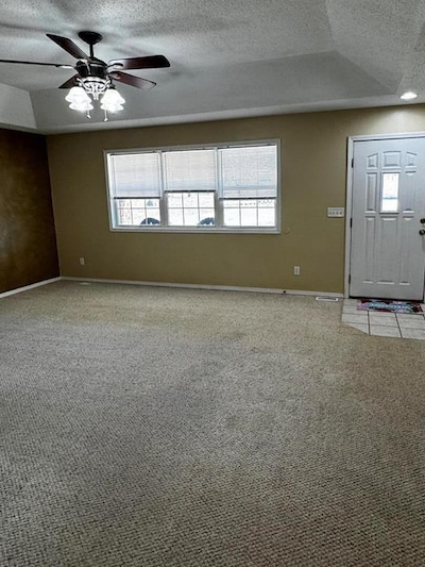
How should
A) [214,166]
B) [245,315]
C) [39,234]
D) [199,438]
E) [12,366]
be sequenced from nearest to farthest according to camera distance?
[199,438] → [12,366] → [245,315] → [214,166] → [39,234]

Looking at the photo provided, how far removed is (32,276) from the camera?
585 centimetres

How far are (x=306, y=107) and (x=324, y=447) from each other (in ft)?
11.8

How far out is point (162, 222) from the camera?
17.8ft

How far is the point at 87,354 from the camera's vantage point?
3.37 metres

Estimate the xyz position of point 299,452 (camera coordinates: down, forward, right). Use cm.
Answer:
(91, 201, 48)

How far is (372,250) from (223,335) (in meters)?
2.22

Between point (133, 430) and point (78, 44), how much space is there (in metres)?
3.13

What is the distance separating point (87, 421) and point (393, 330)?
9.30 ft

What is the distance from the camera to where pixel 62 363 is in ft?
10.6

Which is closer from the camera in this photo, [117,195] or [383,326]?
[383,326]

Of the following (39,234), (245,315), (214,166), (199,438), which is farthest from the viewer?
(39,234)

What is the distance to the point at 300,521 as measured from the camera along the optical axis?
5.32 feet

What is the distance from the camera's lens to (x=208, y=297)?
4914 millimetres

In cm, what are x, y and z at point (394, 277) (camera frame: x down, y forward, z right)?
(-10, 428, 228)

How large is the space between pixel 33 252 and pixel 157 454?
4.69m

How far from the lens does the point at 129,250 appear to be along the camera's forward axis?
5.76m

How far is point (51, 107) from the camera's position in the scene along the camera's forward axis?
187 inches

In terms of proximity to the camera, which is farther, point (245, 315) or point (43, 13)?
point (245, 315)

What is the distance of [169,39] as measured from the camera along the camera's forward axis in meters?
2.96

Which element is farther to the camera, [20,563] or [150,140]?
[150,140]

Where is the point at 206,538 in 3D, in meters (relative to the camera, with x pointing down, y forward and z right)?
(1.04, 1.59, -0.01)

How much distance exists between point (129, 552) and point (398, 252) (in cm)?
398
